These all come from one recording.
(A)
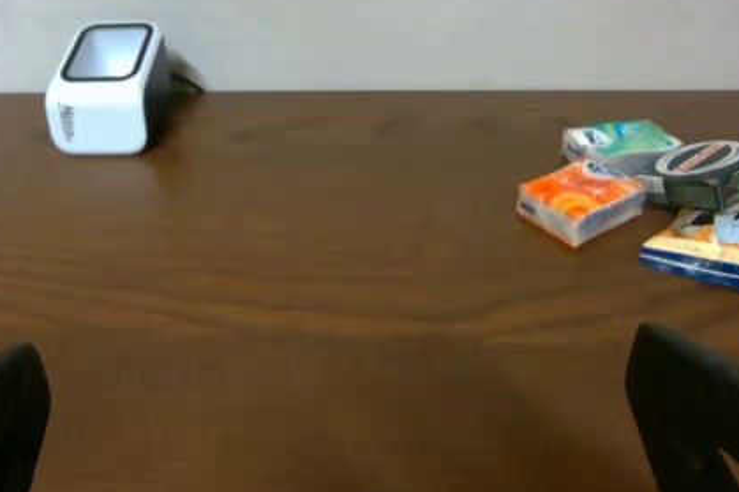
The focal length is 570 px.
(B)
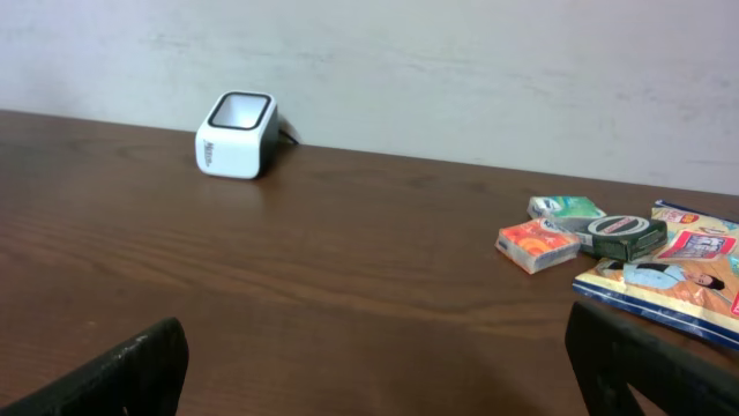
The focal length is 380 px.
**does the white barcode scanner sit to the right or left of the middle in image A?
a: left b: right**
a

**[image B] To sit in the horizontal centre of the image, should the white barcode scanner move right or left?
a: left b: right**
b

